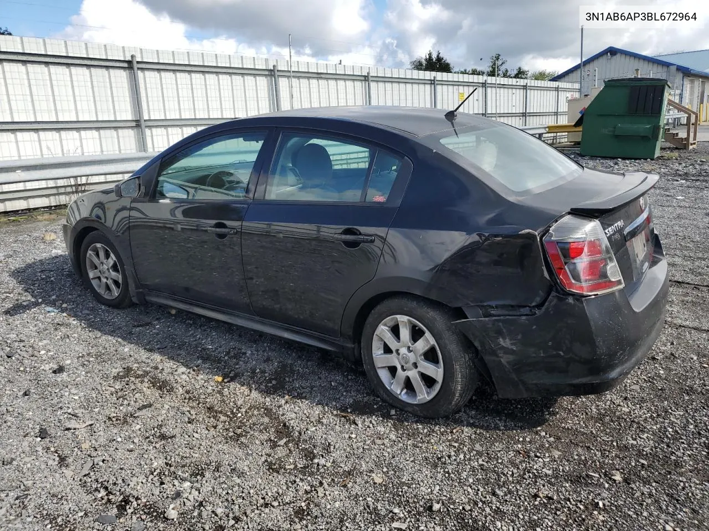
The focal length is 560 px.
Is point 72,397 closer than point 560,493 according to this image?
No

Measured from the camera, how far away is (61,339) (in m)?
4.35

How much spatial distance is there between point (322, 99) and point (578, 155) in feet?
25.0

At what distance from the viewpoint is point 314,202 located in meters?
3.45

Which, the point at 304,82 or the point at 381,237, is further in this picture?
the point at 304,82

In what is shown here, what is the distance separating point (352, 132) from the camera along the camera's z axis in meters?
3.43

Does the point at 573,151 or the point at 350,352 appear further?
the point at 573,151

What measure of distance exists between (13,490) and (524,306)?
2607mm

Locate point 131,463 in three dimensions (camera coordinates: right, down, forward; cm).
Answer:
(-114, 101, 285)

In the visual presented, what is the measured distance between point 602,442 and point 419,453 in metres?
0.96

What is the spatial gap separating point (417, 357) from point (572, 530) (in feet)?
3.69

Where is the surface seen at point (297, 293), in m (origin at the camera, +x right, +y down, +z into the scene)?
(-0.37, 0.18, 3.56)

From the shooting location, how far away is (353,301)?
328 cm

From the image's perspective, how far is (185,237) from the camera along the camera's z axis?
4102 mm

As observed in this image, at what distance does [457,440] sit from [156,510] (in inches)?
60.2

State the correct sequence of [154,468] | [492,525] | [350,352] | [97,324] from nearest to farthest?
[492,525]
[154,468]
[350,352]
[97,324]

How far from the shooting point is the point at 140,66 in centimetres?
1157

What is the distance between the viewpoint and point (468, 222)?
286cm

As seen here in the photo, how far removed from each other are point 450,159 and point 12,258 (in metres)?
5.61

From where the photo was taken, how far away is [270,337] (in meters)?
4.35

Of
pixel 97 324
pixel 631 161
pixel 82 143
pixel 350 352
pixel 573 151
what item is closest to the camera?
pixel 350 352

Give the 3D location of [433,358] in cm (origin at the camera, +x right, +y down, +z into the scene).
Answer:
(44, 51, 307)

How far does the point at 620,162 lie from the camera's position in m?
14.6
